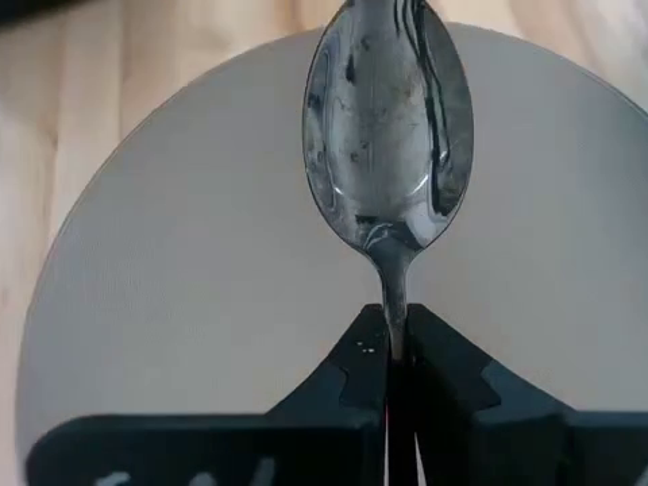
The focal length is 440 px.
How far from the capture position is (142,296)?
25.8cm

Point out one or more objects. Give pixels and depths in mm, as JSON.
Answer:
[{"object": "metal spoon", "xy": [388, 128], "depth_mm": 100}]

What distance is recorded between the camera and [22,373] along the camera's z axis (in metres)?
0.26

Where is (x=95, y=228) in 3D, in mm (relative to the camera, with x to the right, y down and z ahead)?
(-142, -9, 283)

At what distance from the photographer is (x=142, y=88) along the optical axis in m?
0.33

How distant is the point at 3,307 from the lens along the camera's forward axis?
0.28 m

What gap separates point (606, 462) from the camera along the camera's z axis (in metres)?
0.03

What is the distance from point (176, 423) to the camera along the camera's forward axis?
3.5 centimetres

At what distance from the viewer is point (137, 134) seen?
30.8 centimetres

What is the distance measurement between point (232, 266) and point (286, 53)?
157mm

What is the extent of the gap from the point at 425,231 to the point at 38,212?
290 millimetres

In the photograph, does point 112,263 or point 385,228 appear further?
point 112,263

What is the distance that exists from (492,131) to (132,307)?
230 mm

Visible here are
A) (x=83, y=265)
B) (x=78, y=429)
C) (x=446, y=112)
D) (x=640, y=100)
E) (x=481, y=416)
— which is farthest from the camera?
(x=83, y=265)

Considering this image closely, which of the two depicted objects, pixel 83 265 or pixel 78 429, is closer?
pixel 78 429

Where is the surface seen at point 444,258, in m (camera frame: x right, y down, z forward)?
(0.064, 0.008, 0.228)

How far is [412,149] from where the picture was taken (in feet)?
0.33

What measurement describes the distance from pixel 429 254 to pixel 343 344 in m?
0.16
